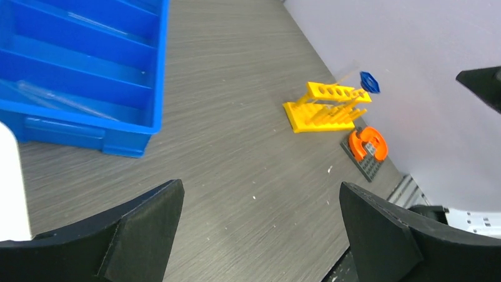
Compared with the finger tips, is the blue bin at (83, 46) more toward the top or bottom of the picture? Top.
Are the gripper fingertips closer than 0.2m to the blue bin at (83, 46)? Nope.
